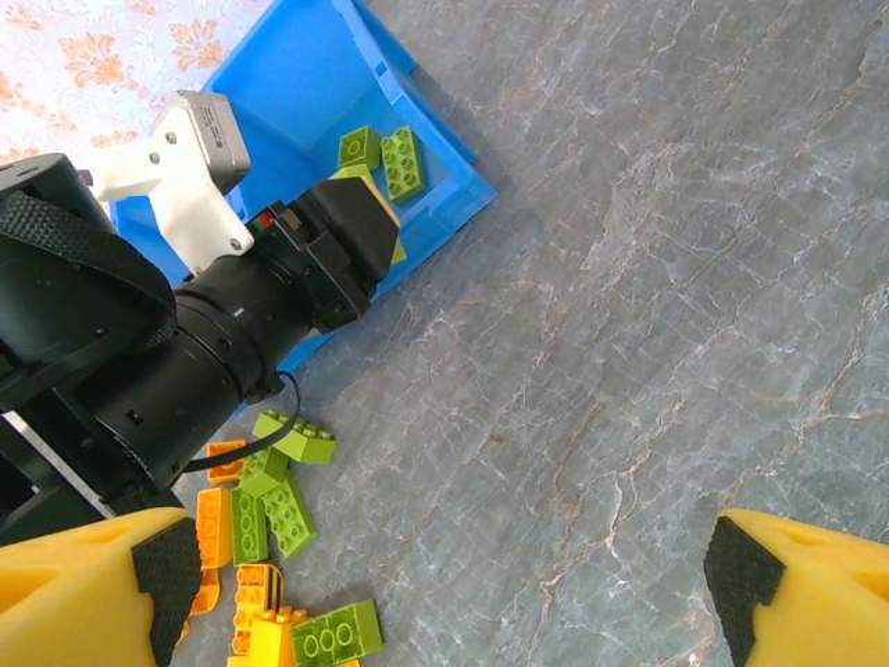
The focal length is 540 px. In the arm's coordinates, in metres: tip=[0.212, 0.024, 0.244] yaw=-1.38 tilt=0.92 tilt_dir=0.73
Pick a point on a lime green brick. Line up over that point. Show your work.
Lime green brick: pixel (307, 443)
Where the gripper would land: (708, 505)
Error right in the image ≈ -0.268 m
Error up in the image ≈ 0.043 m
Image right, in the arm's axes = (cos(yaw), sin(yaw)) = (cos(-1.38), sin(-1.38)) = (0.190, -0.982)
Image up, in the arm's axes = (-sin(yaw), cos(yaw)) = (0.982, 0.190)
Move = error right × image right + error up × image up = -0.268 × (0.190, -0.982) + 0.043 × (0.982, 0.190) = (-0.009, 0.271) m
Target = tip + move = (0.212, 0.024) + (-0.009, 0.271) = (0.203, 0.295) m
Distance to move = √((-0.009)² + 0.271²) = 0.271 m
Already lined up (within 0.02 m)? 0.271 ≥ 0.02, so no
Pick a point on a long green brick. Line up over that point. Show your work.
Long green brick: pixel (247, 520)
Where the gripper would land: (708, 505)
Error right in the image ≈ -0.356 m
Error up in the image ≈ -0.015 m
Image right, in the arm's axes = (cos(yaw), sin(yaw)) = (cos(-1.38), sin(-1.38)) = (0.190, -0.982)
Image up, in the arm's axes = (-sin(yaw), cos(yaw)) = (0.982, 0.190)
Move = error right × image right + error up × image up = -0.356 × (0.190, -0.982) + (-0.015) × (0.982, 0.190) = (-0.082, 0.347) m
Target = tip + move = (0.212, 0.024) + (-0.082, 0.347) = (0.130, 0.371) m
Distance to move = √((-0.082)² + 0.347²) = 0.357 m
Already lined up (within 0.02 m)? 0.357 ≥ 0.02, so no
